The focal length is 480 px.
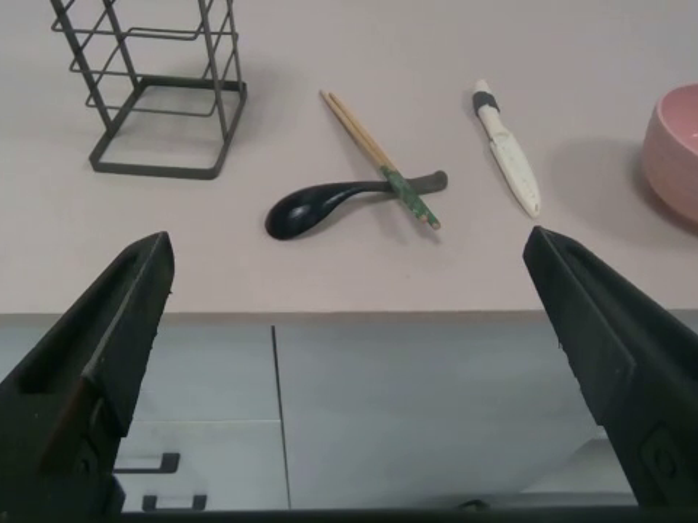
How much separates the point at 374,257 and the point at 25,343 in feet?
0.97

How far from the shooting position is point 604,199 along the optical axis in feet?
1.45

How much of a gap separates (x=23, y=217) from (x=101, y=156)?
89 mm

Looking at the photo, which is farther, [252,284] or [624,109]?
[624,109]

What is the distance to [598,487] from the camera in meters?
0.97

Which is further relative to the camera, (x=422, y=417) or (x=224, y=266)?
(x=422, y=417)

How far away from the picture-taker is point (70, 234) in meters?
0.37

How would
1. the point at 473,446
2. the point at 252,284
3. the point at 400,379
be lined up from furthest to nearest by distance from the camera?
the point at 473,446, the point at 400,379, the point at 252,284

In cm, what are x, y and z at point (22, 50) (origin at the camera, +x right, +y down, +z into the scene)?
(-40.2, -26.1, 55.6)

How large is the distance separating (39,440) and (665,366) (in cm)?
10.1

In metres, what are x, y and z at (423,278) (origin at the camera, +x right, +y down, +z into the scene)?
(0.055, 0.013, 0.363)

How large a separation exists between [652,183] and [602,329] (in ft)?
1.28

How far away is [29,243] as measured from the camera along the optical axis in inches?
14.21

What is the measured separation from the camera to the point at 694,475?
75mm

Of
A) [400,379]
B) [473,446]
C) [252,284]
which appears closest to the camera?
[252,284]

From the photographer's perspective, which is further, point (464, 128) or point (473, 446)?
point (473, 446)

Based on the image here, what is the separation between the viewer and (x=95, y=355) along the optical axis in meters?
0.08

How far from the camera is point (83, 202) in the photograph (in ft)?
1.29

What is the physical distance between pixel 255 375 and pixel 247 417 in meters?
0.11

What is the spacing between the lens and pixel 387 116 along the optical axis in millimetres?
502

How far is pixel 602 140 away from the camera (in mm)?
508

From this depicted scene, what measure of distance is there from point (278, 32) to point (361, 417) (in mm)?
493

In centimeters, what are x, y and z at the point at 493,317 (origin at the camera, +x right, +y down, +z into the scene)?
(10.4, 4.1, 35.2)
